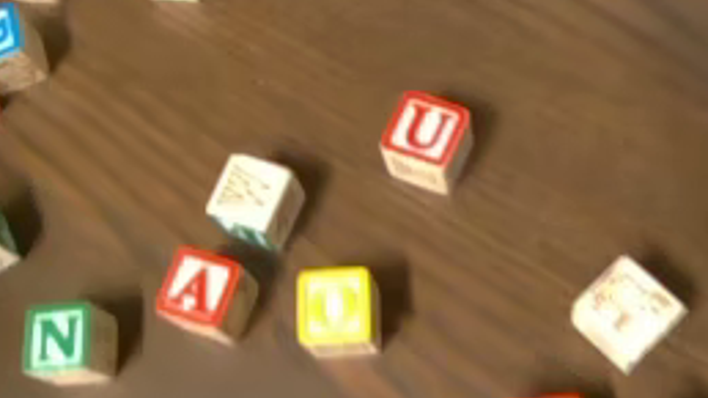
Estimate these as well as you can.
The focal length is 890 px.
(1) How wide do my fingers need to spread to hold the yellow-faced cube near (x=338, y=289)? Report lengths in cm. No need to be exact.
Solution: 3 cm
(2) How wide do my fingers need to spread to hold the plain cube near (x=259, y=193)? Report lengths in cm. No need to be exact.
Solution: 4 cm
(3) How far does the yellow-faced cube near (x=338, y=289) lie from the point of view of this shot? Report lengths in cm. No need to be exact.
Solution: 36 cm
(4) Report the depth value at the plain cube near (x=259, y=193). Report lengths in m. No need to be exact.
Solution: 0.38 m
